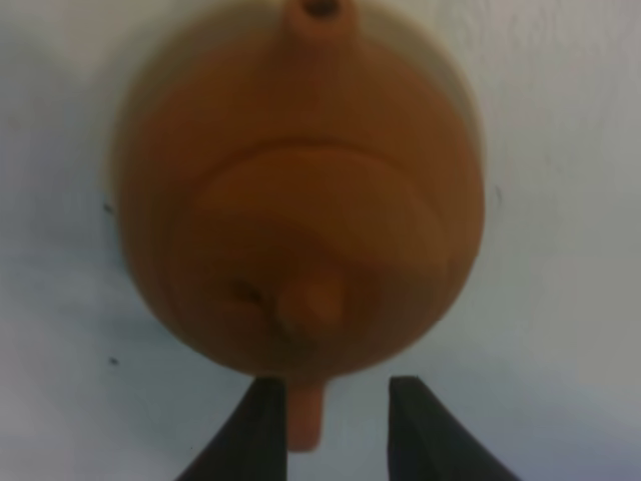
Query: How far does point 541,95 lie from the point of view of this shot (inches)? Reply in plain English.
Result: That's 7.8 inches.
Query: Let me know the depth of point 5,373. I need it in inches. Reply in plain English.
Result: Around 9.2 inches.
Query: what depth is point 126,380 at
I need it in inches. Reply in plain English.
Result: Maybe 9.5 inches.
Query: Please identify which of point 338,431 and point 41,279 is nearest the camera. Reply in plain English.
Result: The nearer one is point 41,279.
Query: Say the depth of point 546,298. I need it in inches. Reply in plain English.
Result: It's about 9.4 inches away.
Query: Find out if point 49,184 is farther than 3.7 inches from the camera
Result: Yes.
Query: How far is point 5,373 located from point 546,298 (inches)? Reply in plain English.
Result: I'd say 8.3 inches.
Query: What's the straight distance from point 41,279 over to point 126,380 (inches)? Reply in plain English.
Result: Roughly 2.1 inches in a straight line.
